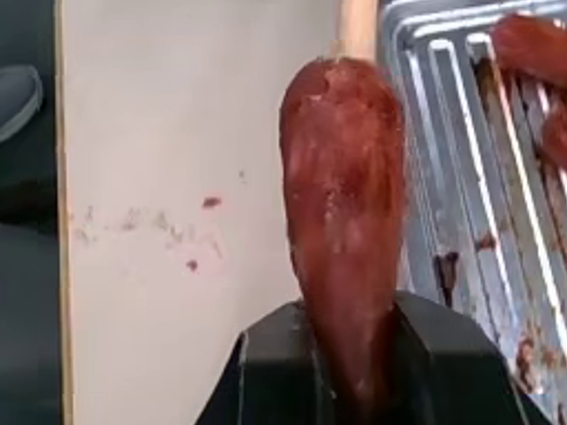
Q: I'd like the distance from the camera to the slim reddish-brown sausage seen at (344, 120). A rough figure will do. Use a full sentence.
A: The camera is separated from the slim reddish-brown sausage seen at (344, 120) by 9 cm.
